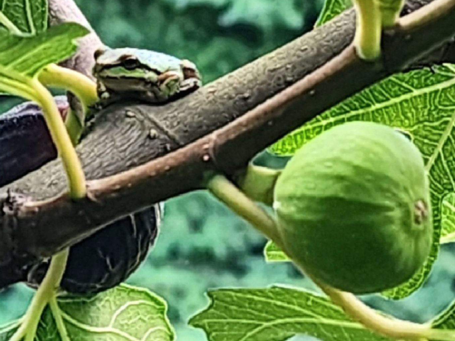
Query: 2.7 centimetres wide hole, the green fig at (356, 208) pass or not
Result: no
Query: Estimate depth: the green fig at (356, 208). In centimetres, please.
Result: 43.6 centimetres or so.
